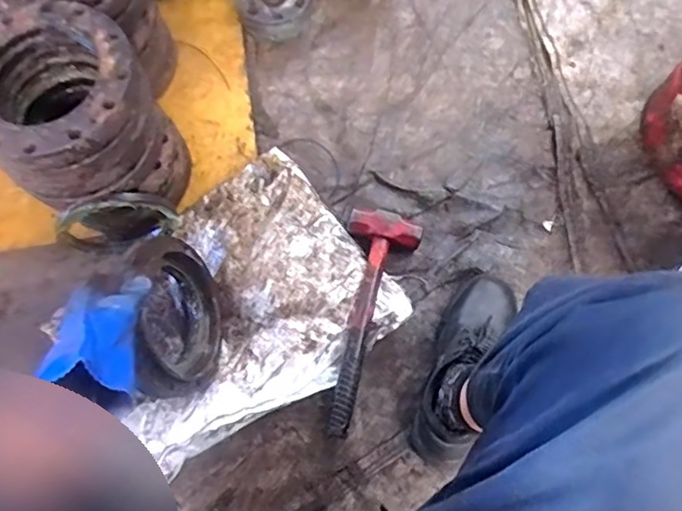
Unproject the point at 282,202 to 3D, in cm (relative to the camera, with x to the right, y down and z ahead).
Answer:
(-8.5, -7.7, 81.5)

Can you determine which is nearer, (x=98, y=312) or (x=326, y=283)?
(x=98, y=312)

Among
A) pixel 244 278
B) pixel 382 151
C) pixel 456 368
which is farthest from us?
pixel 382 151

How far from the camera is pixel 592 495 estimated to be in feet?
1.047

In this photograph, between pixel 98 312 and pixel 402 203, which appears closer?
pixel 98 312

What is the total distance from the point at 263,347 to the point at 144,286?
21.9cm

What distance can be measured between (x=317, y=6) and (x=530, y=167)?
17.47 inches

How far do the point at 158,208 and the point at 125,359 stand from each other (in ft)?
0.967

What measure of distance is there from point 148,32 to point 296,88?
0.778 ft

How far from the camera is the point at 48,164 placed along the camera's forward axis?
601 mm

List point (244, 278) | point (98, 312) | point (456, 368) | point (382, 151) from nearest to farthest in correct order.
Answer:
point (98, 312), point (456, 368), point (244, 278), point (382, 151)

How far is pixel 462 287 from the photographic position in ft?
2.642

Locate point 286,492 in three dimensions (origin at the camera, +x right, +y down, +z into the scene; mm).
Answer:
(-71, 310, 724)

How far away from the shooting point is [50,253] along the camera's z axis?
2.701 ft

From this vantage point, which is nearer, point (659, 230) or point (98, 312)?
point (98, 312)

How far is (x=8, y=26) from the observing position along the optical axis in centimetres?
62.0

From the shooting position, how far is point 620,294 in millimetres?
351

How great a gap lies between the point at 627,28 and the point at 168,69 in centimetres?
75.8

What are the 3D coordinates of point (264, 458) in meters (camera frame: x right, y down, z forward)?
(-0.103, 0.273, 0.747)

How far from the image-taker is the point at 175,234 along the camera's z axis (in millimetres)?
807

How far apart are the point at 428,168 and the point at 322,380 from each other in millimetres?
362

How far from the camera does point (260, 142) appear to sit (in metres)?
0.855

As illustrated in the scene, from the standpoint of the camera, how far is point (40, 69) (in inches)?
26.46
